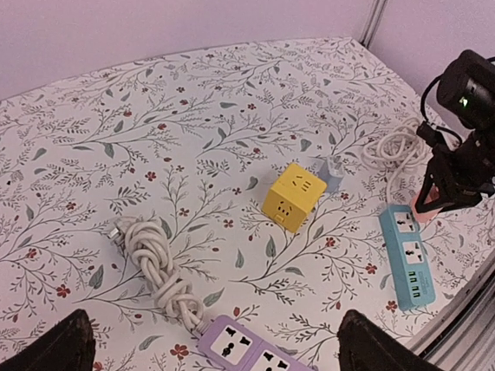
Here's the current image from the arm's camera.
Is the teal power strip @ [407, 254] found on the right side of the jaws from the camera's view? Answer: Yep.
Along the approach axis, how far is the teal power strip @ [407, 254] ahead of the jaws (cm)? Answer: I'd say 21.1 cm.
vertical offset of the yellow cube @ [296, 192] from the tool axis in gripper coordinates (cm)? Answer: Shift 7.9 cm down.
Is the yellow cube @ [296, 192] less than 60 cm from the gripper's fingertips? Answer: Yep.
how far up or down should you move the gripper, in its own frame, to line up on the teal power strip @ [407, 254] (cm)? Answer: You'd move 15.4 cm down.
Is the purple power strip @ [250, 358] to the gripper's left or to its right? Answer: Pretty sure it's right.
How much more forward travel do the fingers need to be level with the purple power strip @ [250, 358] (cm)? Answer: The purple power strip @ [250, 358]: 10.5 cm.
